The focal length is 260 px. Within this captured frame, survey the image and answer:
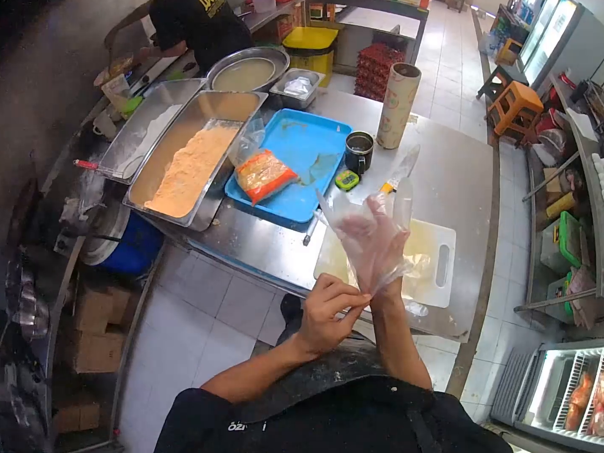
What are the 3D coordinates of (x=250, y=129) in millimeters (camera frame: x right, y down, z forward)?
(-169, -305, 771)

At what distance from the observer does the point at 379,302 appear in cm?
34.0

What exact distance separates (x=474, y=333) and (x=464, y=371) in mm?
254

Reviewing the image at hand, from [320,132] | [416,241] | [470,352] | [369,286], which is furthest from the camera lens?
[470,352]

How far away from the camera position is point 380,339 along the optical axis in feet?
1.197

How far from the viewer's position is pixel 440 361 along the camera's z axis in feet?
4.014

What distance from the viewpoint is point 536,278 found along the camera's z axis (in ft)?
3.770

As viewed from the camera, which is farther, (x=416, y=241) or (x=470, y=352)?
(x=470, y=352)

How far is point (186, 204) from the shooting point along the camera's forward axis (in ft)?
2.818

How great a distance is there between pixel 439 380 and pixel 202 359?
149.7 centimetres

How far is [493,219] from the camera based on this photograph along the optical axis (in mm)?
1496

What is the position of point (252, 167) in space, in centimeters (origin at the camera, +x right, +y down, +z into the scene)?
(-14.9, -17.5, 74.9)

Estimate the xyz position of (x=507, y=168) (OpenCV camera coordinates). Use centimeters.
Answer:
(166.3, -51.6, 160.9)

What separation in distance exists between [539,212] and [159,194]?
225.2 cm

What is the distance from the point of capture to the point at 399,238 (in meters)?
0.313

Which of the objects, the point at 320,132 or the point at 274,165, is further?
the point at 320,132

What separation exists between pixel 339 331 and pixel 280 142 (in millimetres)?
709

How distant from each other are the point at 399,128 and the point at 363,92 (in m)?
1.369

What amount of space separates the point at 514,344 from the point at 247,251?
192.7cm

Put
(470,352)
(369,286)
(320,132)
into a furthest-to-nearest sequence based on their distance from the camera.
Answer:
(470,352)
(320,132)
(369,286)

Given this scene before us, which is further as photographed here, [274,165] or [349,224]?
[274,165]

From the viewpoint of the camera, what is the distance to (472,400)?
108.0 centimetres

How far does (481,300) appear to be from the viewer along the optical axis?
1251mm
